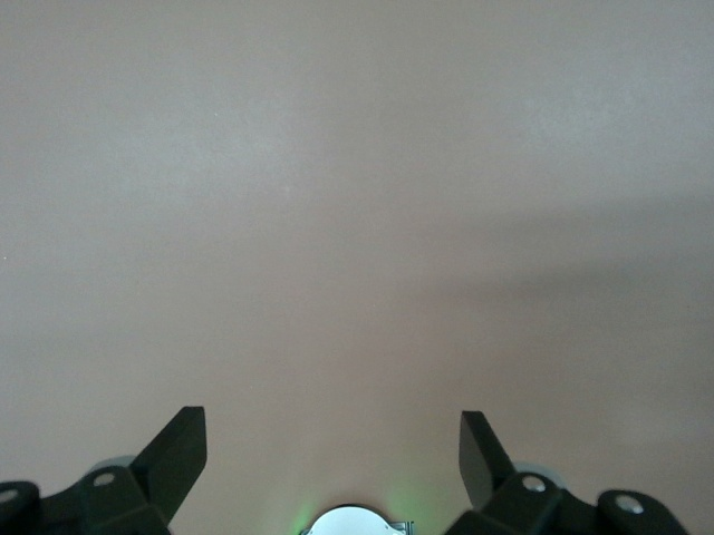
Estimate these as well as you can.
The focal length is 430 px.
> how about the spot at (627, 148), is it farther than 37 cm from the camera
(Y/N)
Y.
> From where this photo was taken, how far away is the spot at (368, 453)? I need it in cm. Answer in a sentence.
In camera coordinates, the spot at (368, 453) has a depth of 68.4 cm.
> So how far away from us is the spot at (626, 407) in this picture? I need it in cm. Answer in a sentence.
The spot at (626, 407) appears at a camera distance of 66.5 cm.
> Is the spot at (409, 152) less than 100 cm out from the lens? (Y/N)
Y.
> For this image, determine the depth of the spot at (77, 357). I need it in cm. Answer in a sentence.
Relative to the camera, the spot at (77, 357) sits at a depth of 65.7 cm.
